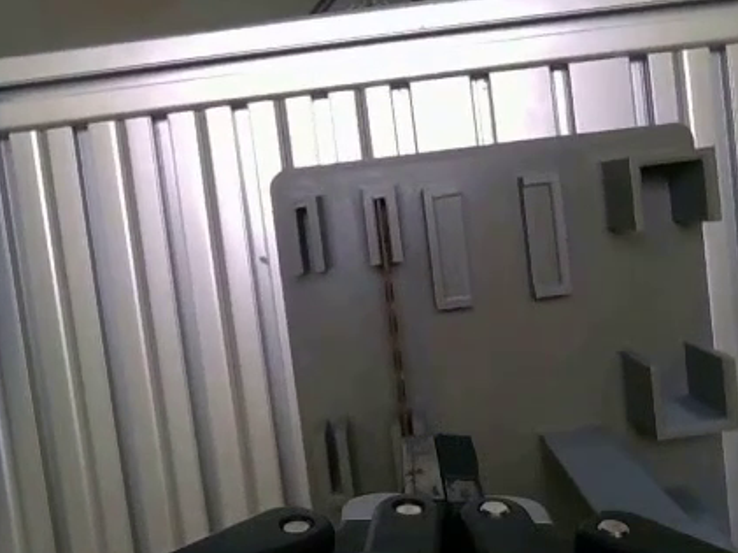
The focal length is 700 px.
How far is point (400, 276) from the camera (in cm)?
33.5
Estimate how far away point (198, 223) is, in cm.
34.3
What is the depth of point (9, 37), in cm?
113.0
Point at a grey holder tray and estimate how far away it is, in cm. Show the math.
Position in the image: (549, 278)
Opposite edges: (294, 366), (708, 325)
Span in the image = sqrt((708 - 294)^2 + (366 - 325)^2) = 416 px
Physical span ≈ 20.4 cm
Distance from the camera = focal length * physical span / span in the image = 700 * 20.4 / 416 = 34.3 cm
